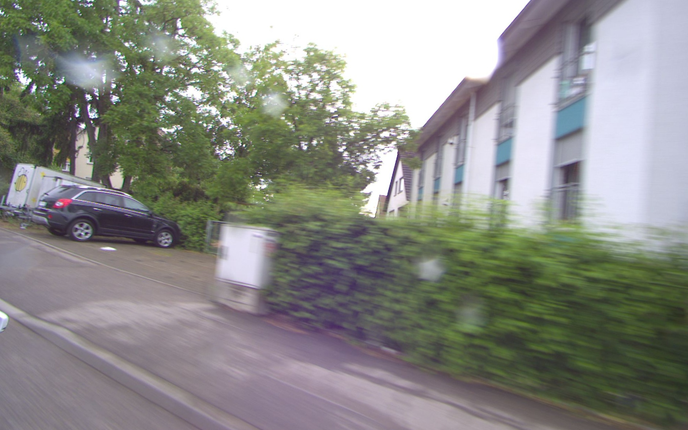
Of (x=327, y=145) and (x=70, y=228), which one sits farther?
(x=327, y=145)

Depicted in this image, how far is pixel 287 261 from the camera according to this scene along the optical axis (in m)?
5.21

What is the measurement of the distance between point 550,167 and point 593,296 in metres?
6.29

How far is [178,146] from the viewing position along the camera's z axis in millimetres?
18124

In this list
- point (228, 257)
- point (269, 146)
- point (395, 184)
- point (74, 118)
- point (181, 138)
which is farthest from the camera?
point (395, 184)

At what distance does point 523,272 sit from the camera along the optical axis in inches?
153

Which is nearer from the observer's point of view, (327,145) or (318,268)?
(318,268)

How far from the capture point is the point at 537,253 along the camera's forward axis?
3.84 metres

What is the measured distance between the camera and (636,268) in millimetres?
3606

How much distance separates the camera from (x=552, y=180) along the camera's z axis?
8650 millimetres

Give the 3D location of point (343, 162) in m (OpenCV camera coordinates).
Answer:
(-0.01, -2.44, 17.50)

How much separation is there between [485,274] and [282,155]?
12685 mm

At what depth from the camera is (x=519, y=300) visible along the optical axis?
385cm

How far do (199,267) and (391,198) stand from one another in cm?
3016

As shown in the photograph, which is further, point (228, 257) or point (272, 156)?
point (272, 156)

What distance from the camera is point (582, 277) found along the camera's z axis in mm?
3673

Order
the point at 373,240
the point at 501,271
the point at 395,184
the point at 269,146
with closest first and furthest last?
the point at 501,271 → the point at 373,240 → the point at 269,146 → the point at 395,184

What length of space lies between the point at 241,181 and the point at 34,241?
7648mm

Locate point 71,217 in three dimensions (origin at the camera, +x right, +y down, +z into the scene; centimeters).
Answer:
(-825, 9, 1102)

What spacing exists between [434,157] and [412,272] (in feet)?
50.6

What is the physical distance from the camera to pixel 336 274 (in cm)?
498

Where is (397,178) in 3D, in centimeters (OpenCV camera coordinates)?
(536, -348, 3580)

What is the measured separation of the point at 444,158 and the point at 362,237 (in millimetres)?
13429
